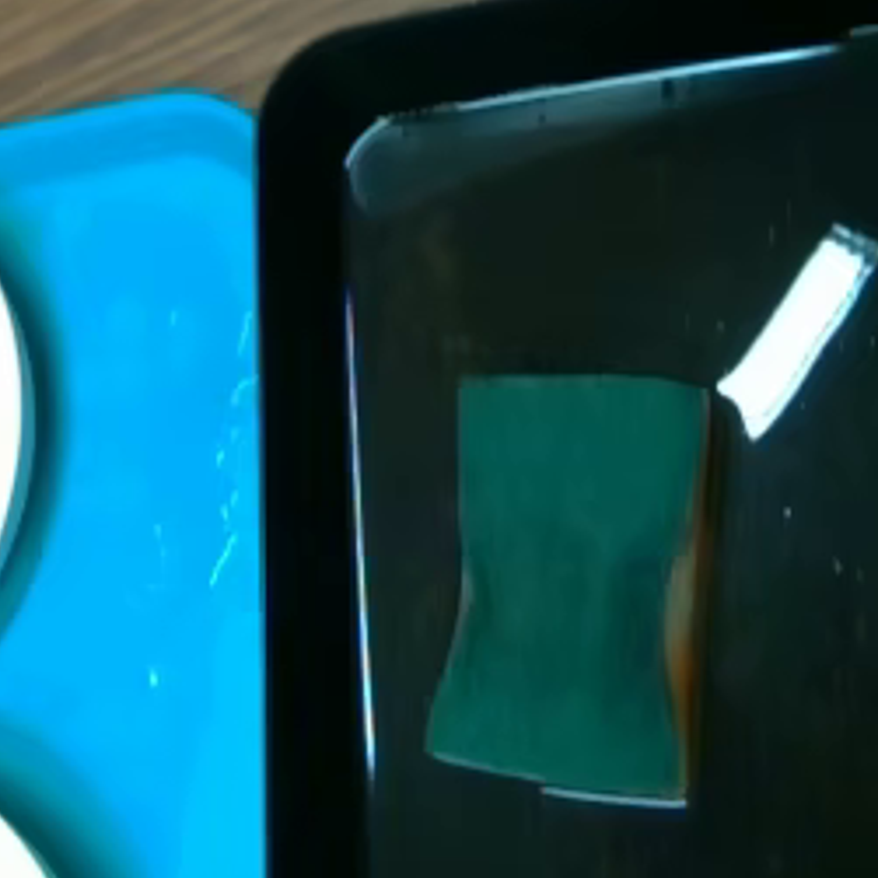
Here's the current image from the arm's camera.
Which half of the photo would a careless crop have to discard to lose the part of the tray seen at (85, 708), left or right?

Left.

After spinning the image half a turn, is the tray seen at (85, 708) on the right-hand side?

Yes.

